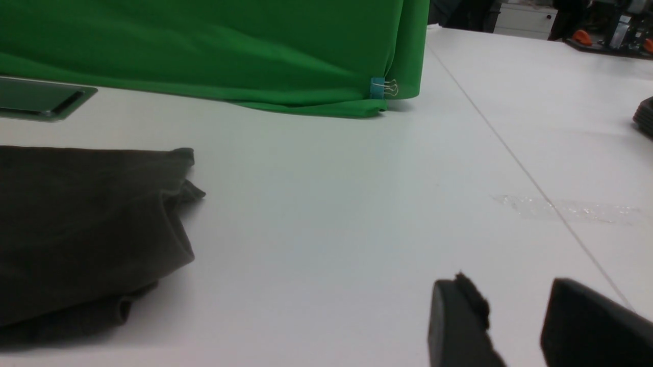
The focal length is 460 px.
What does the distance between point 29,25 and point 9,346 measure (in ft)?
1.646

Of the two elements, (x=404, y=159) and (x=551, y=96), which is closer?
(x=404, y=159)

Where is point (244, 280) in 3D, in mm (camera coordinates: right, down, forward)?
(-72, 69, 361)

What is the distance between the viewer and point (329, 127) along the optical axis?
63.2cm

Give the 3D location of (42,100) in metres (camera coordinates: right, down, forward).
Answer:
(-0.373, -0.116, 0.590)

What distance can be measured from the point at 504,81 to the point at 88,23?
0.730 metres

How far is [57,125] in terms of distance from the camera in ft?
1.775

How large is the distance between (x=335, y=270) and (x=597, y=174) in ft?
1.353

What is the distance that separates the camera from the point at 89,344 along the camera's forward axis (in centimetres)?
29.6

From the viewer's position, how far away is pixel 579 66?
1101 mm

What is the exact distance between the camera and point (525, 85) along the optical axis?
2.984 ft

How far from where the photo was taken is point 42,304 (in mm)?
288

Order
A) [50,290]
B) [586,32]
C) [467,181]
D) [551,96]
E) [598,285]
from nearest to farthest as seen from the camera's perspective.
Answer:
[50,290]
[598,285]
[467,181]
[551,96]
[586,32]

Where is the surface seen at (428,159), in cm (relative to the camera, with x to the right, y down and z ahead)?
(11.6, -4.1, 58.4)

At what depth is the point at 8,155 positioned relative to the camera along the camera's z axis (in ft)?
1.540

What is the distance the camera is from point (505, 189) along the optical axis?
540 millimetres

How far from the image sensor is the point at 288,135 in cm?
59.4

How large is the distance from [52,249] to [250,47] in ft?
1.365

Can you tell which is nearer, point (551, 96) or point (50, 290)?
point (50, 290)

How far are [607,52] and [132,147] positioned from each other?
4.187 feet

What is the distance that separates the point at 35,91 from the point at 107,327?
0.447m

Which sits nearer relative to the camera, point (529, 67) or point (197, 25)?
point (197, 25)

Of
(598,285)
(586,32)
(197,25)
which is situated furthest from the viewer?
(586,32)
